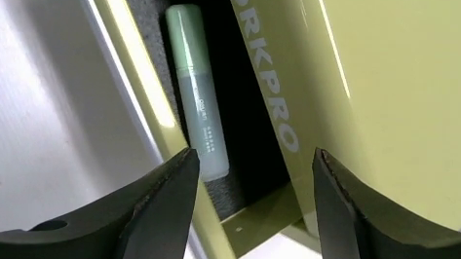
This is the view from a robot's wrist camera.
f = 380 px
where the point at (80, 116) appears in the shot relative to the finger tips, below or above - above
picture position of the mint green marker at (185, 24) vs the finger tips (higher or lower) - higher
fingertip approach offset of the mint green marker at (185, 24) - 11.6 centimeters
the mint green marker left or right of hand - left
